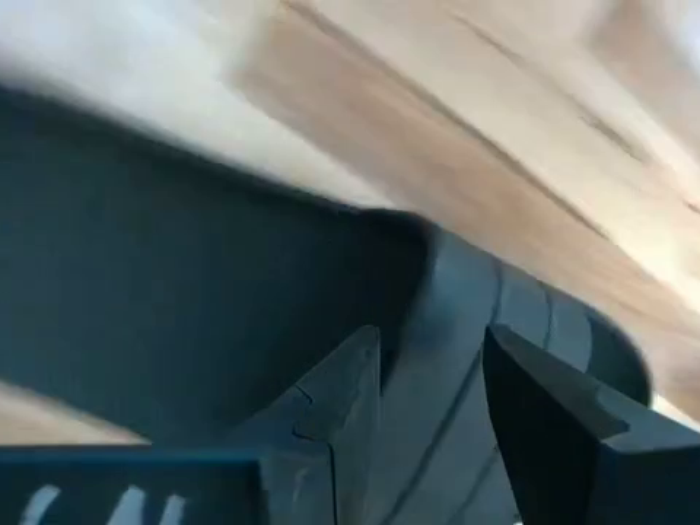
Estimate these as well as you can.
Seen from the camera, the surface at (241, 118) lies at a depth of 17 centimeters.
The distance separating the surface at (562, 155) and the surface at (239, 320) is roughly 14 centimeters.
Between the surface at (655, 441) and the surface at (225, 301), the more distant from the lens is the surface at (225, 301).
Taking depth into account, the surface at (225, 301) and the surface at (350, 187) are 6 centimeters apart.
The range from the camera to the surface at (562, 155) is 19 centimeters.
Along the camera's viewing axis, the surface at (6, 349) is 16 centimeters out.
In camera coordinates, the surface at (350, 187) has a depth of 18 centimeters.
